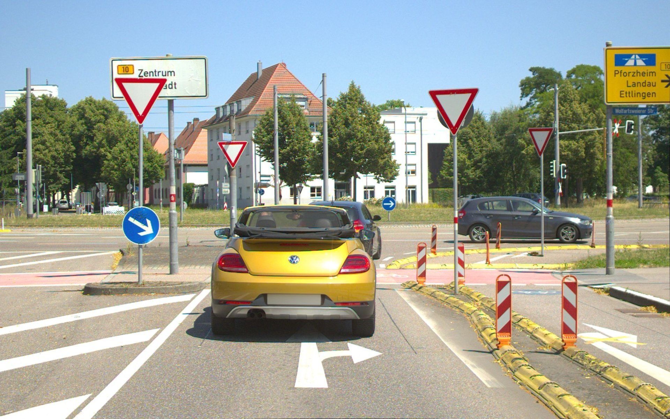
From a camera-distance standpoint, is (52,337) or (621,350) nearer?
(621,350)

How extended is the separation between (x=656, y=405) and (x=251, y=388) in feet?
10.2

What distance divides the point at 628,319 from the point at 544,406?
6932 millimetres

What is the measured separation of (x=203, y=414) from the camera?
27.6 ft

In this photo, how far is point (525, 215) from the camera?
118ft

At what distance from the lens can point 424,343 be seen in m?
12.7

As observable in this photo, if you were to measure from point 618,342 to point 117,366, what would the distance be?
5507mm

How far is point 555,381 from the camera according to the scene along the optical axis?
397 inches

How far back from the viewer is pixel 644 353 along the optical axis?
11907mm

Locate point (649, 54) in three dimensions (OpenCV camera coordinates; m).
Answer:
(6.08, -2.88, 22.98)

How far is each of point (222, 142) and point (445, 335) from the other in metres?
20.6

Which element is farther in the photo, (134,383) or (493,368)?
(493,368)

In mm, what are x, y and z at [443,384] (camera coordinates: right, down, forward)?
(916, 1473, 9898)

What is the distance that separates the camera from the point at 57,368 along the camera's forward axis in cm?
1065

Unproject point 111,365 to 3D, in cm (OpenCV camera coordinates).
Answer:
(-200, 143, 1077)

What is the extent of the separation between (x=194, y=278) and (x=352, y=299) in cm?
957

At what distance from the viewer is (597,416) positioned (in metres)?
8.14

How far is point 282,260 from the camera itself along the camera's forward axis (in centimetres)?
1239

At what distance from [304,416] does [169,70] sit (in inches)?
603

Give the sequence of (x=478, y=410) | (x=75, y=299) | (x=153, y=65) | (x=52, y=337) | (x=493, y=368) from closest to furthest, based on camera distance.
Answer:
1. (x=478, y=410)
2. (x=493, y=368)
3. (x=52, y=337)
4. (x=75, y=299)
5. (x=153, y=65)

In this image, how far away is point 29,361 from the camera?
11.2 meters

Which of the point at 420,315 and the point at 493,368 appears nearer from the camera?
the point at 493,368

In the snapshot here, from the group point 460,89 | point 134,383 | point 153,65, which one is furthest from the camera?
point 153,65
